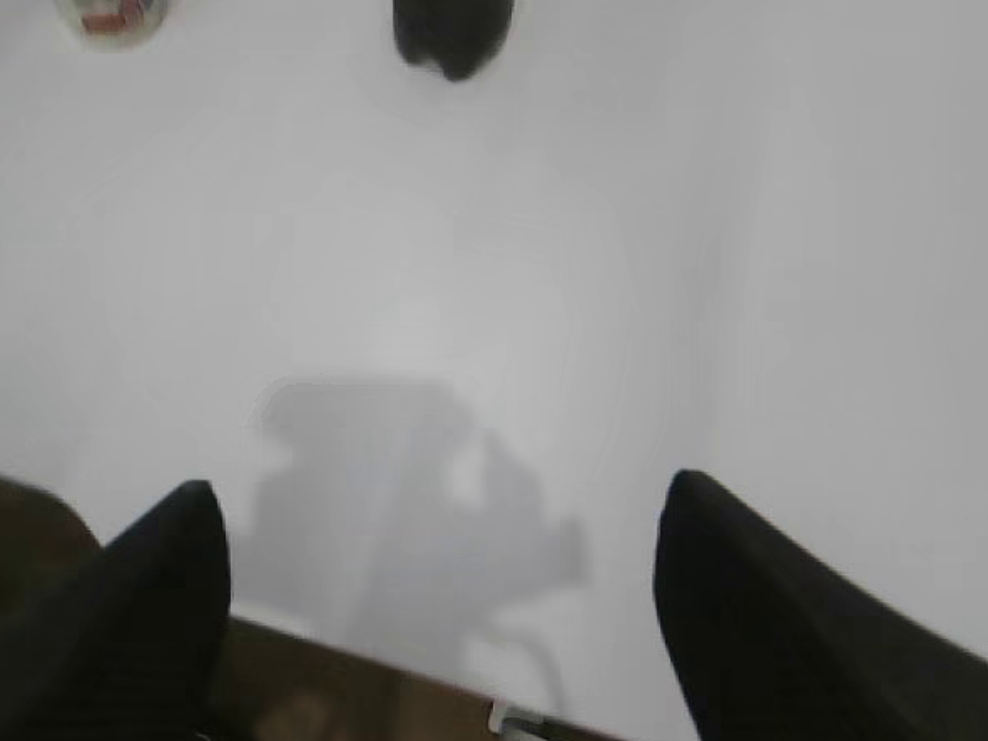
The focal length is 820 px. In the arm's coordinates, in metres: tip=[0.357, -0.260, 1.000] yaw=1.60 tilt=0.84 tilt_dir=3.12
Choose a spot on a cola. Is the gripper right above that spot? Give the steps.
Cola: at (453, 34)
Going straight down, the gripper lands at: (406, 659)
Offset right in the image ≈ 0.020 m
Offset up in the image ≈ 0.299 m
Image right, in the arm's axes = (cos(yaw), sin(yaw)) = (cos(1.60), sin(1.60)) = (-0.029, 1.000)
Image up, in the arm's axes = (-sin(yaw), cos(yaw)) = (-1.000, -0.029)
Move = offset right × image right + offset up × image up = 0.020 × (-0.029, 1.000) + 0.299 × (-1.000, -0.029) = (-0.300, 0.011) m
New position = tip + move = (0.357, -0.260) + (-0.300, 0.011) = (0.057, -0.249) m
Length of the move = √((-0.300)² + 0.011²) = 0.300 m
Lined up (within 0.02 m)? 0.300 ≥ 0.02, so no
